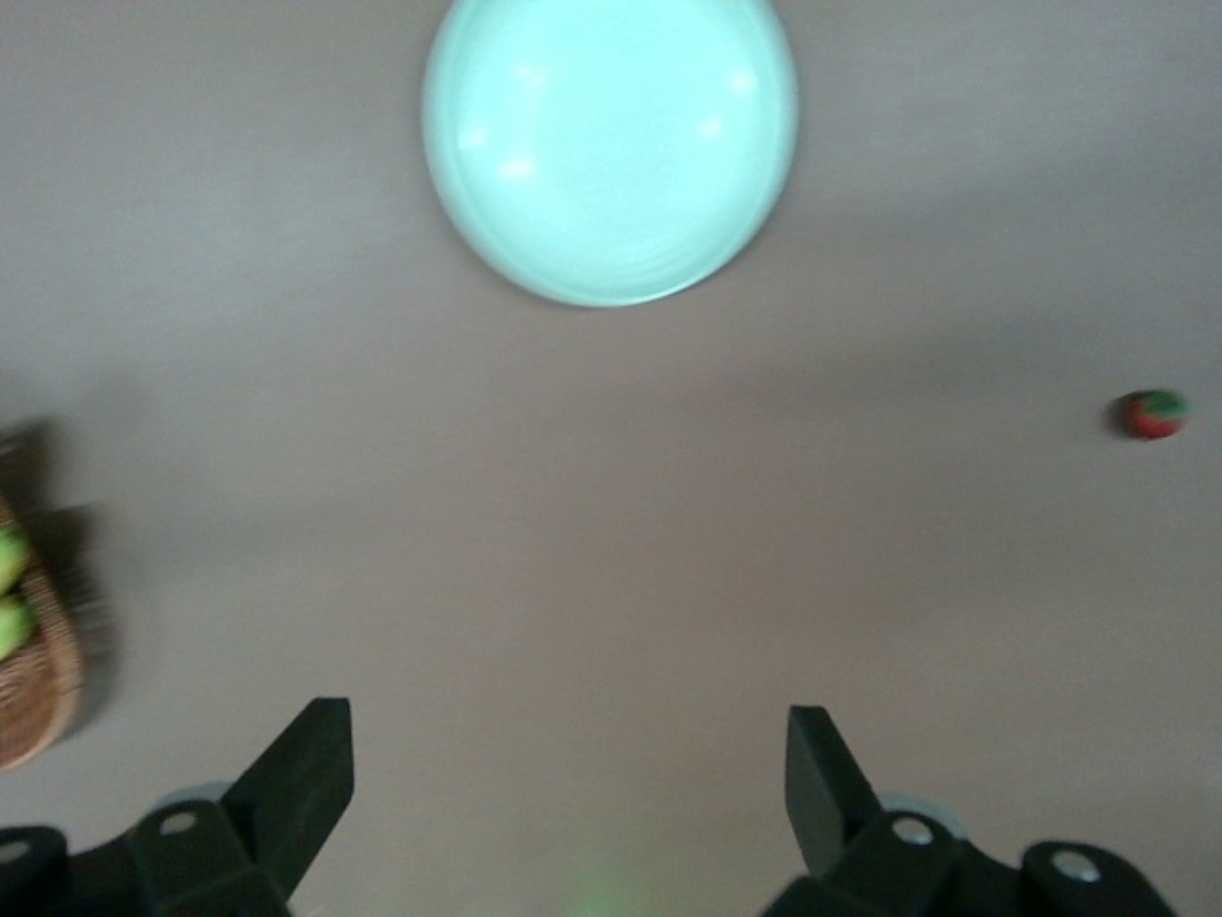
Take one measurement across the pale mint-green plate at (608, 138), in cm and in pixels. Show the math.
Actual size ≈ 20.5 cm
Edge pixels: (428, 152), (791, 152)
Apparent size = 791 - 428 = 363 px
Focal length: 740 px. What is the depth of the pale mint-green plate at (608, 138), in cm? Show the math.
Depth = focal length · actual size / apparent size = 740 · 20.5 / 363 = 41.8 cm
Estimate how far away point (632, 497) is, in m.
0.505
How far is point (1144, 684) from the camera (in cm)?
57.3
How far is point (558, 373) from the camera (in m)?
0.477
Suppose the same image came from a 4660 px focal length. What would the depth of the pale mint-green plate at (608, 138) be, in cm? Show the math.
Depth = focal length · actual size / apparent size = 4660 · 20.5 / 363 = 263.2 cm
